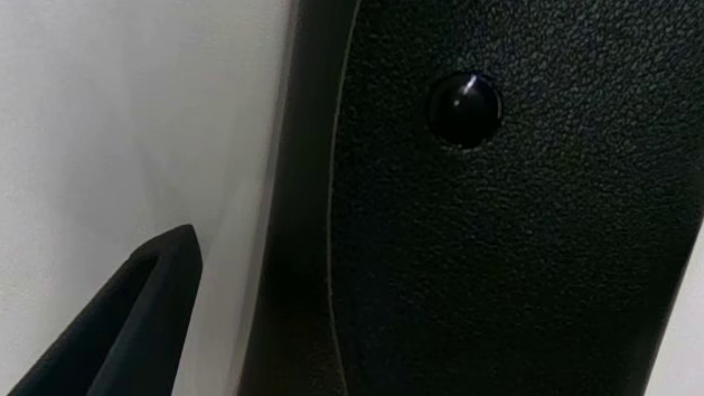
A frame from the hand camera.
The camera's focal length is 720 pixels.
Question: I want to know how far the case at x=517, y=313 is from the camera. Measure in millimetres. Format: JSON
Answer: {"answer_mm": 106}

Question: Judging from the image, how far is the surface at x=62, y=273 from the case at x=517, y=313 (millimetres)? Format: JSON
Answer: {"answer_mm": 77}

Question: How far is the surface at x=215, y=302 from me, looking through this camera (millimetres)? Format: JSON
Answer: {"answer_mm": 135}

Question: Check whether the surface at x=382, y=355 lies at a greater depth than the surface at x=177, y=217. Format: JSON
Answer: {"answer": false}

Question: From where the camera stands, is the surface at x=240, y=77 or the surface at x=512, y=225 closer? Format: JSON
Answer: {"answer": "surface at x=512, y=225"}

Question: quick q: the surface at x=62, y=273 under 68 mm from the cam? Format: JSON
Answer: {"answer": false}

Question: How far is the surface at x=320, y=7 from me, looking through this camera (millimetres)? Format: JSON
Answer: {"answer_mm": 111}

